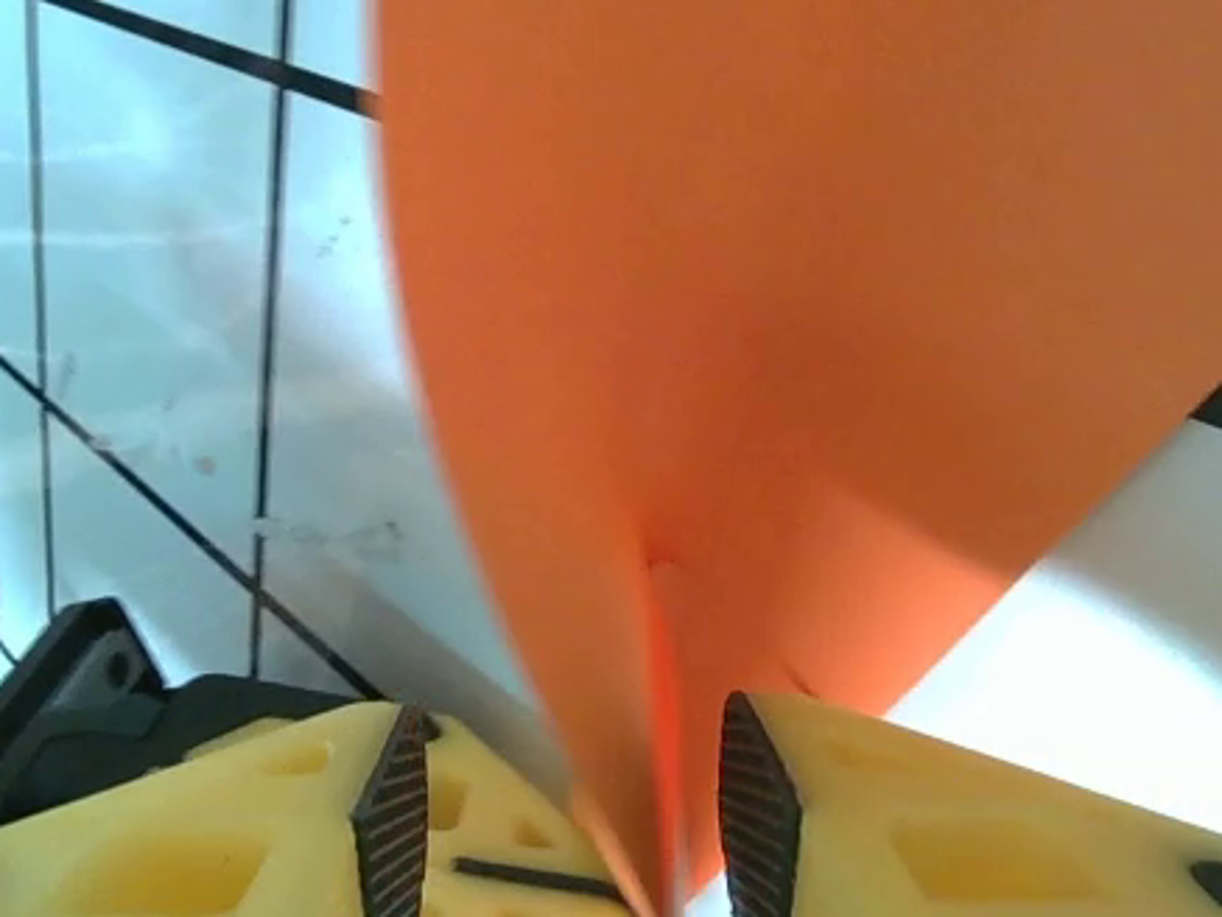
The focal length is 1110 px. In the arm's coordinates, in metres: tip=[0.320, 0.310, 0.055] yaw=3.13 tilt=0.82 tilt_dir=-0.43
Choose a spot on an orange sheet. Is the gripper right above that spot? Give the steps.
Orange sheet: at (907, 57)
Where the gripper would land: (827, 615)
Gap right in the image ≈ 0.008 m
Gap up in the image ≈ 0.059 m
Image right, in the arm's axes = (cos(yaw), sin(yaw)) = (cos(3.13), sin(3.13)) = (-1.000, 0.012)
Image up, in the arm's axes = (-sin(yaw), cos(yaw)) = (-0.012, -1.000)
Move = gap right × image right + gap up × image up = 0.008 × (-1.000, 0.012) + 0.059 × (-0.012, -1.000) = (-0.009, -0.059) m
Target = tip + move = (0.320, 0.310) + (-0.009, -0.059) = (0.311, 0.251) m
Length of the move = √((-0.009)² + (-0.059)²) = 0.060 m
Lined up (within 0.02 m)? 0.060 ≥ 0.02, so no
